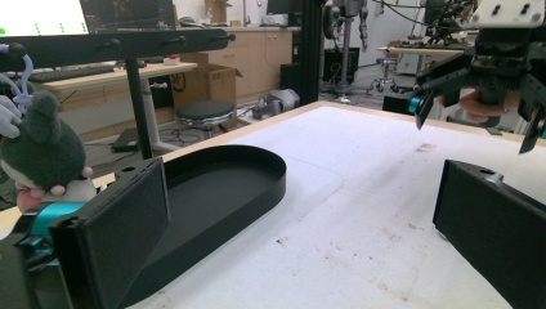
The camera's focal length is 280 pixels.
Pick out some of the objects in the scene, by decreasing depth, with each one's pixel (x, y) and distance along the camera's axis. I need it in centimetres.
- black computer tower: [332, 58], 378.9 cm
- black computer tower: [295, 19], 361.0 cm
- black computer tower: [291, 77], 336.2 cm
- wooden cabinet: [259, 54], 328.4 cm
- cardboard box: [207, 80], 221.7 cm
- round black stool: [204, 116], 136.2 cm
- black keyboard: [43, 77], 117.9 cm
- black oval tray: [214, 193], 36.3 cm
- green plush toy: [44, 157], 21.9 cm

